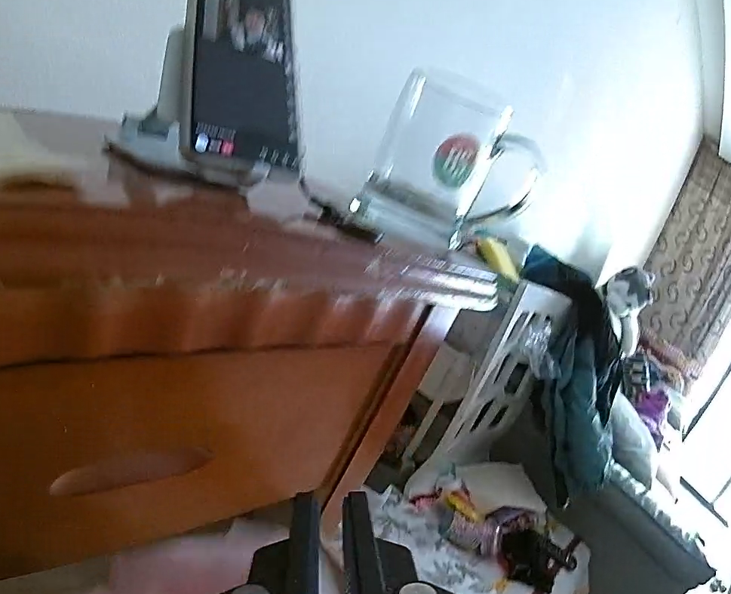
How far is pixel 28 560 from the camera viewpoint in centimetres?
17.9

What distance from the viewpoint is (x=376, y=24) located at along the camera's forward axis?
637mm

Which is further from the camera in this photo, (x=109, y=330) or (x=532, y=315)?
(x=532, y=315)

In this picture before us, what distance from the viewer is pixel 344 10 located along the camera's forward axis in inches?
23.18

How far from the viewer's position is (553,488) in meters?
0.983

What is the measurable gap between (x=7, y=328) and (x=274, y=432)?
19.2 cm

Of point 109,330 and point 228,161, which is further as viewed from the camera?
point 228,161

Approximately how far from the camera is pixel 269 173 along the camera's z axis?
0.822ft

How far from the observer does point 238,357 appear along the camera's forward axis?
23.5cm

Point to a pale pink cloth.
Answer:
(168, 592)

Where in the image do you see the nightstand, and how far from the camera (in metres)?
(23, 337), 0.140 metres

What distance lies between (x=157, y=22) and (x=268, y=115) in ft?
1.084

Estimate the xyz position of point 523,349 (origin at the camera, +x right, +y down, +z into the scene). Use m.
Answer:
(0.328, 0.098, 0.924)

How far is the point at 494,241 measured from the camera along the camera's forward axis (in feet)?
2.864

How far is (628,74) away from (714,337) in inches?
112.89

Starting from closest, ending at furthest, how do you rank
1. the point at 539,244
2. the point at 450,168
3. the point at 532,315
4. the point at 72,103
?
the point at 450,168, the point at 72,103, the point at 532,315, the point at 539,244

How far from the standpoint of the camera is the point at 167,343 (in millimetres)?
195

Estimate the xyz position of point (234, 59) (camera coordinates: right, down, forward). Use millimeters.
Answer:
(-71, -142, 239)

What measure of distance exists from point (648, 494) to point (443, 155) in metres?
1.069
